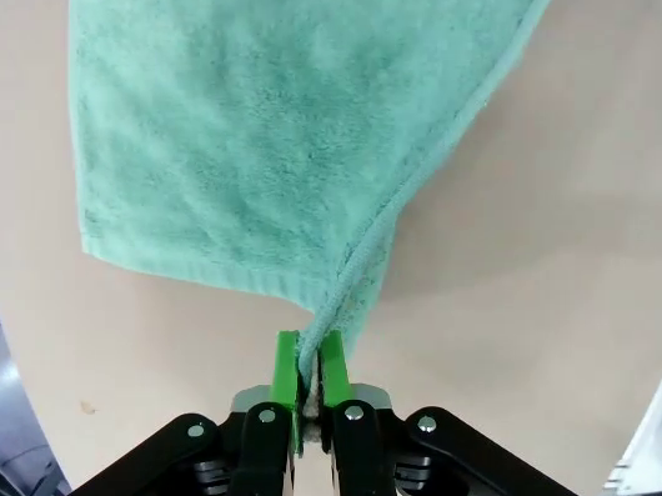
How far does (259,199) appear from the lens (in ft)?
0.877

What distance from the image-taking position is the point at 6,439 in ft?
6.604

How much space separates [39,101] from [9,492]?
3.014 m

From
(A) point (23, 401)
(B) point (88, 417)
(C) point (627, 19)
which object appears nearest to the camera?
(C) point (627, 19)

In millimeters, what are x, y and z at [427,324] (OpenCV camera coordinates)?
(61, 48, 280)

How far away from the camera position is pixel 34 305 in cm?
35.0

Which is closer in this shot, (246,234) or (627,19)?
(627,19)

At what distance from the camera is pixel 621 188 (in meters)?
0.225

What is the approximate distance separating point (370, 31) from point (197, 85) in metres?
0.105

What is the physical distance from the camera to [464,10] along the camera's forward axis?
20.7 cm

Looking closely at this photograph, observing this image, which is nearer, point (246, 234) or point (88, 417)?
point (246, 234)

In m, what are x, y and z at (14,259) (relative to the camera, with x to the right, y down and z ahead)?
(-0.283, 0.012, 0.335)

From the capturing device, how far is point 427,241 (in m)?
0.260

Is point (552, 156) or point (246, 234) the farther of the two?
point (246, 234)

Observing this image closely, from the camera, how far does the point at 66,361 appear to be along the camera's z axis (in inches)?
14.42

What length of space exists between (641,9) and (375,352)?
0.272 meters

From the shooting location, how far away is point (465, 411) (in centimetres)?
30.1

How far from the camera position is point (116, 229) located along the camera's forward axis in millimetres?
297

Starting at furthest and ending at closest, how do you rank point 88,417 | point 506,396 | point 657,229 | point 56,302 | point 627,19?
point 88,417, point 56,302, point 506,396, point 657,229, point 627,19

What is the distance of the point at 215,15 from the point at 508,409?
32.2 centimetres

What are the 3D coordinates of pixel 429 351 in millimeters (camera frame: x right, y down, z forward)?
(65, 68, 288)

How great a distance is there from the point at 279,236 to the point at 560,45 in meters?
0.198

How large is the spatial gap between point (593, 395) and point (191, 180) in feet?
1.036
